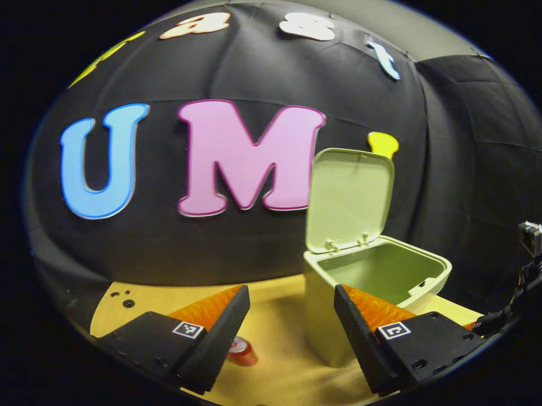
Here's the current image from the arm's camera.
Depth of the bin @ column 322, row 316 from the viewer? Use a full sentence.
The depth of the bin @ column 322, row 316 is 0.224 m.
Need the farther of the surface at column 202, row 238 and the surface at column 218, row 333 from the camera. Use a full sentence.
In this photo, of the surface at column 202, row 238 and the surface at column 218, row 333, the more distant one is the surface at column 202, row 238.
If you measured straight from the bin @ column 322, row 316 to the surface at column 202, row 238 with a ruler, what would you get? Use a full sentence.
The surface at column 202, row 238 lies at a distance from the bin @ column 322, row 316 of about 0.364 m.
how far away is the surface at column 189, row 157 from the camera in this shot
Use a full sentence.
The distance between the camera and the surface at column 189, row 157 comes out to 0.379 m.
